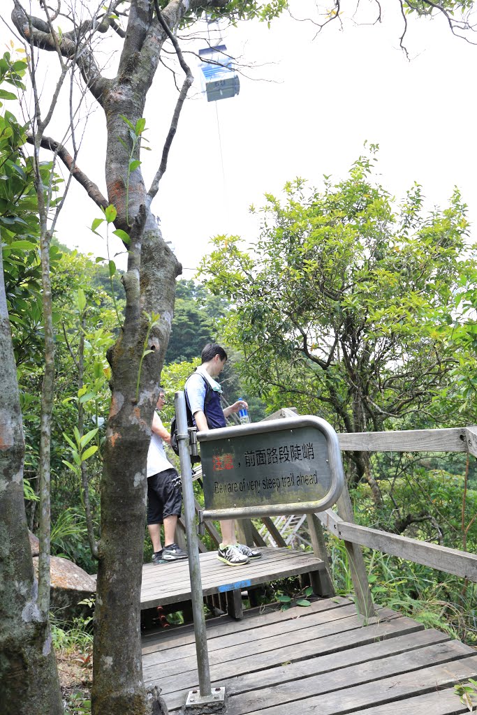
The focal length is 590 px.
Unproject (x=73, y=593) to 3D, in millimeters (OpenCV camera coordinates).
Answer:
(-1159, 1663, 4141)

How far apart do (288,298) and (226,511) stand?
3.77m

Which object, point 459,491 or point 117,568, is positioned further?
point 459,491

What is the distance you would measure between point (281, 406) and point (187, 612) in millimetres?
2815

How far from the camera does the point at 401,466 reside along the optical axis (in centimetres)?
608

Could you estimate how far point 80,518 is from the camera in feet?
22.7

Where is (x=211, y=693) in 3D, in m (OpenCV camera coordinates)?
(-0.11, 1.35, 2.36)

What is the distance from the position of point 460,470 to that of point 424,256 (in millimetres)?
3364

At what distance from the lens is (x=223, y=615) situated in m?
3.48

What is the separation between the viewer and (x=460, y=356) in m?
3.90

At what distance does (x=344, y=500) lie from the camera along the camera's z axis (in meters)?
3.21

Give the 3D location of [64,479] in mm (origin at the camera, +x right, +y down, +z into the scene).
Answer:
(-2042, 1431, 6914)

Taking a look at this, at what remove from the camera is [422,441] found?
2420 mm

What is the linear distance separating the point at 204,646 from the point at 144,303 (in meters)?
1.40

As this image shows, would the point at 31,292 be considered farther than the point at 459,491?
No

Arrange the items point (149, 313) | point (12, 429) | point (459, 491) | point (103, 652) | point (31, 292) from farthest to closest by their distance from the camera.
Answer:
point (459, 491) → point (31, 292) → point (149, 313) → point (103, 652) → point (12, 429)

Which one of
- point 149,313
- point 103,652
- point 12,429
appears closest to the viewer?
point 12,429

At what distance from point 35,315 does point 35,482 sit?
4.63 metres

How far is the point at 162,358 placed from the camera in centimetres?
212

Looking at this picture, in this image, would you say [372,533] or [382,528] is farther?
[382,528]

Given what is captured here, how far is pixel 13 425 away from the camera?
1.51 meters

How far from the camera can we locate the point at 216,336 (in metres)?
6.97

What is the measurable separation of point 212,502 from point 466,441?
111 centimetres
